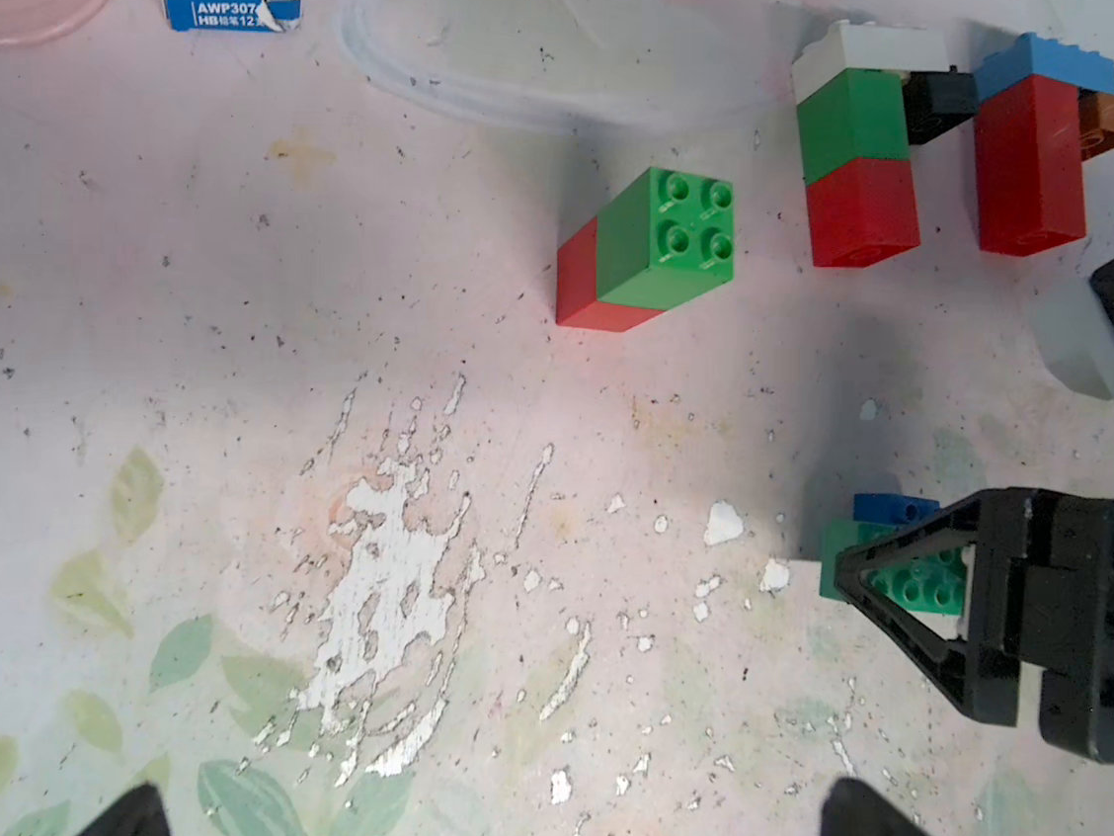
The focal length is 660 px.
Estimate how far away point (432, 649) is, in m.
0.257
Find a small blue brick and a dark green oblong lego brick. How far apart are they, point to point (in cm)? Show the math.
Small blue brick: at (1032, 57), depth ≈ 33.8 cm
Dark green oblong lego brick: at (664, 238), depth ≈ 21.1 cm
Difference in the image plane ≈ 24.9 cm
Depth difference = 33.8 - 21.1 = 12.7 cm
Distance = sqrt(difference in the image plane^2 + depth difference^2) = sqrt(24.9^2 + 12.7^2) = 28.0 cm
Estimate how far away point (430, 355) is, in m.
0.266
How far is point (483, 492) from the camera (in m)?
0.268
